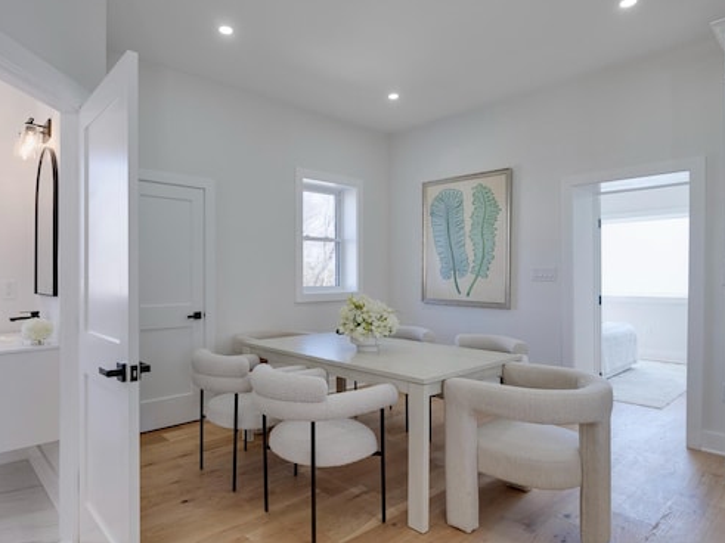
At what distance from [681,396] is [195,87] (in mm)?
5415

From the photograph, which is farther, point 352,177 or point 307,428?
point 352,177

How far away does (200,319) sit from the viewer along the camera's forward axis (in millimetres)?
3730

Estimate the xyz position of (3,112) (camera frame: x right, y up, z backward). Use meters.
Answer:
(-2.40, 1.06, -2.88)

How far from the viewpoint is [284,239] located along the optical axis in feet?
14.3

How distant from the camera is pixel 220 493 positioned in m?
2.53

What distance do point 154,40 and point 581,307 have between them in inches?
161

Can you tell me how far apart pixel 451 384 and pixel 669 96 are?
292cm

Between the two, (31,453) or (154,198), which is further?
(154,198)

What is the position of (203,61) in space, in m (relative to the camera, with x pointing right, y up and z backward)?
(-1.26, 1.65, -3.47)

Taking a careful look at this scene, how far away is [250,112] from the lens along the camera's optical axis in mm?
4107

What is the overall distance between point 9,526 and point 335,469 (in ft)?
5.69

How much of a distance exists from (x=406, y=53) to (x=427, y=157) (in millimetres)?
1713

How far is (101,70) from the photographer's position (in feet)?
6.74

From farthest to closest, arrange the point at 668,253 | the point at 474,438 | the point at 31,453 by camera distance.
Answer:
1. the point at 668,253
2. the point at 31,453
3. the point at 474,438

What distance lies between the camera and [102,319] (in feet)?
5.59

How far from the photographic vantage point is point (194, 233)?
3711mm

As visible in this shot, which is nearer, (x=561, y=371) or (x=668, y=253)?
(x=561, y=371)

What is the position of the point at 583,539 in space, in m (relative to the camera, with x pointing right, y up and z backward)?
(0.99, -1.20, -2.07)

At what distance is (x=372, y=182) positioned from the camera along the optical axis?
17.3 feet

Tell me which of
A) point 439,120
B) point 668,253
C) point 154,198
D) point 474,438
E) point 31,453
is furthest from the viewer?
point 668,253

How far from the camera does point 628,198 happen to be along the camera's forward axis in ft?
22.3

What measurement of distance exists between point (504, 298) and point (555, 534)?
2.50 m
